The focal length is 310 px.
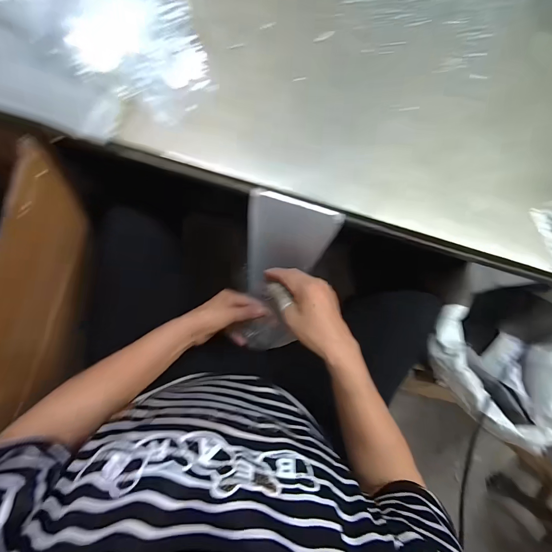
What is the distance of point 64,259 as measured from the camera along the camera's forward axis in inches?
18.69

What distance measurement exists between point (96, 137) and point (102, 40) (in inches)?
4.74

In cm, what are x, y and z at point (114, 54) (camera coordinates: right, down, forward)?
(-19.7, -27.0, 38.1)

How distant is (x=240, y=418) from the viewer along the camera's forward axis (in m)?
0.318

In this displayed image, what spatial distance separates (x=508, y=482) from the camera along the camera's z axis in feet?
3.822

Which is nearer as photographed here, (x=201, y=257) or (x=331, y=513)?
(x=331, y=513)

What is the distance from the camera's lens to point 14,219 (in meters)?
0.375

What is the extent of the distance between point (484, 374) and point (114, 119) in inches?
26.67

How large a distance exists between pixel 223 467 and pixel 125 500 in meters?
0.073

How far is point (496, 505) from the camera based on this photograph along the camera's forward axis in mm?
1191

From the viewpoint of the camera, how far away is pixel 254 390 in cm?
39.6

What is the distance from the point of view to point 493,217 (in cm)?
43.3

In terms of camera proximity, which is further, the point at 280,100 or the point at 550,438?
the point at 550,438

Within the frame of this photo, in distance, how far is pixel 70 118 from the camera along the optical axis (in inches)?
14.52

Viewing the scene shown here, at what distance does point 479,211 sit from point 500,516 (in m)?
1.373

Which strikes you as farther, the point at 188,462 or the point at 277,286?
the point at 277,286

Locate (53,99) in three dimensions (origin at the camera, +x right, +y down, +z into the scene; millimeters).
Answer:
(-259, -206, 365)

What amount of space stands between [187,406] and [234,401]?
0.054m

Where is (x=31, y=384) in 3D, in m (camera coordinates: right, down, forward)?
(-0.372, 0.165, 0.476)

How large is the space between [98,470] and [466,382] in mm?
524

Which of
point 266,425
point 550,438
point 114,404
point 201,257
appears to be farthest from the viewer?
point 201,257

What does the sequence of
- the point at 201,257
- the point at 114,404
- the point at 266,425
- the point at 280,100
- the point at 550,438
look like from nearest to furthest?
the point at 266,425 → the point at 114,404 → the point at 280,100 → the point at 550,438 → the point at 201,257

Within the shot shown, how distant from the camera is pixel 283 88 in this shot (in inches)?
17.05
